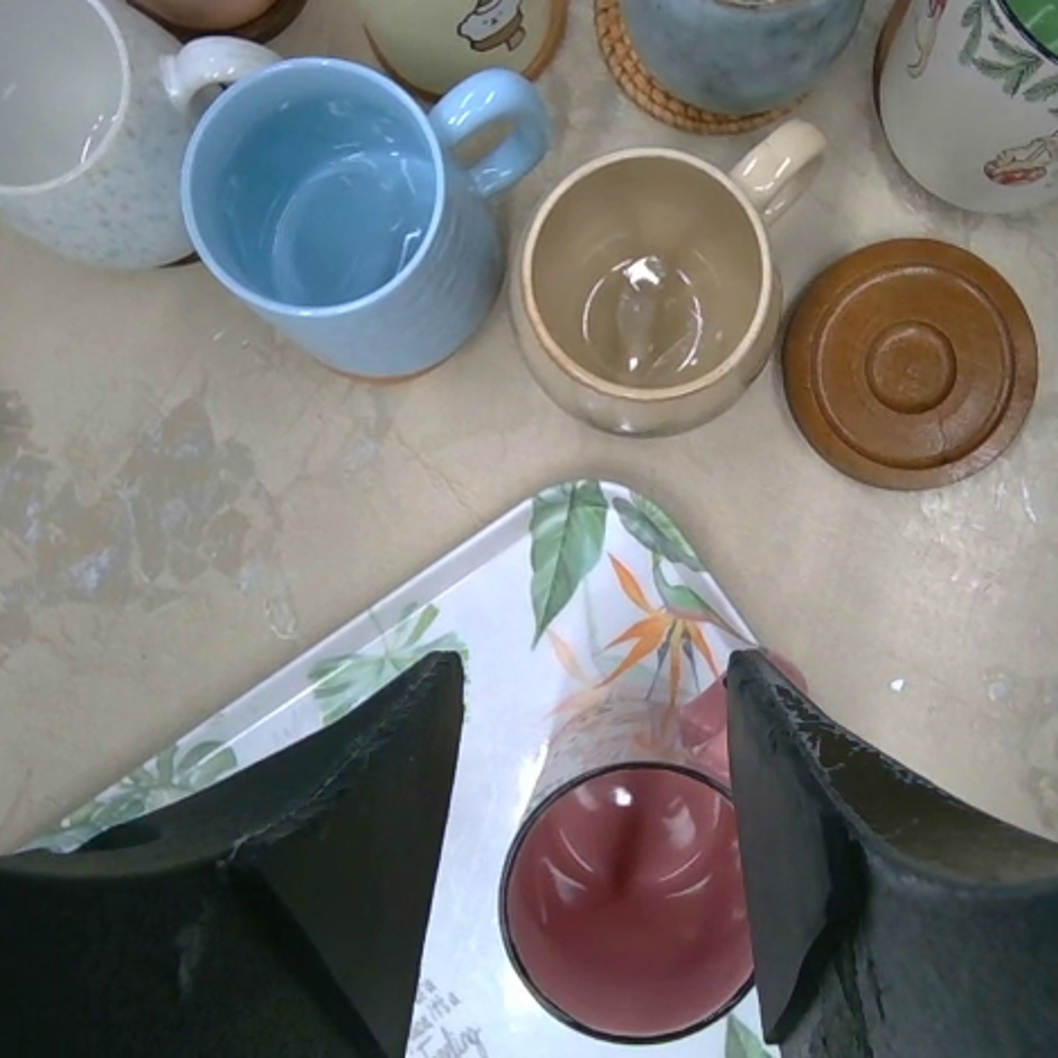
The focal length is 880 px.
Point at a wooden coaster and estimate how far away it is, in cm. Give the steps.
Location: (908, 354)
Edge pixels: (784, 363), (1036, 363)
Size in the image = 1036 - 784 = 252 px
Actual size ≈ 10.9 cm
Distance from the camera = focal length · actual size / size in the image = 880 · 10.9 / 252 = 38.1 cm
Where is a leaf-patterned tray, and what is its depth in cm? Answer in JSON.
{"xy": [581, 595], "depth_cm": 38.5}
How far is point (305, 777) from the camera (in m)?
0.091
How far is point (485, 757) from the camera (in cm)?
38.4
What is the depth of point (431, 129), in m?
0.298
